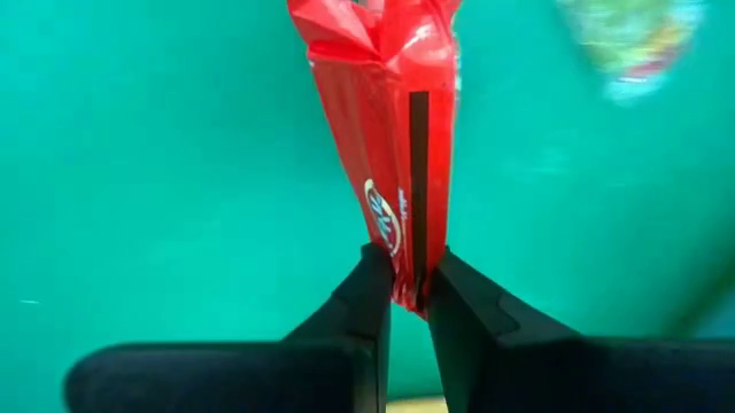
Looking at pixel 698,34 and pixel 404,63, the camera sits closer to pixel 404,63.
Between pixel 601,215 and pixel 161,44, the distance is 18.7 cm.
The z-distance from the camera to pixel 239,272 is 16.4 cm.
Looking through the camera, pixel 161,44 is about 12.2 cm away.
